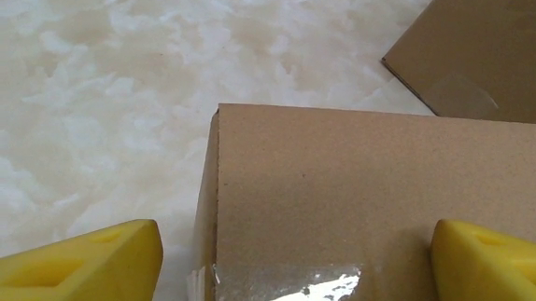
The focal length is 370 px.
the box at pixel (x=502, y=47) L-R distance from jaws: 14.7 centimeters to the right.
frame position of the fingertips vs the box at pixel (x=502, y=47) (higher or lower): Lower.
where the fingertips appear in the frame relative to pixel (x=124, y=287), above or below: Above.
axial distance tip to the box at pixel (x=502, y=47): 18.3 centimeters.
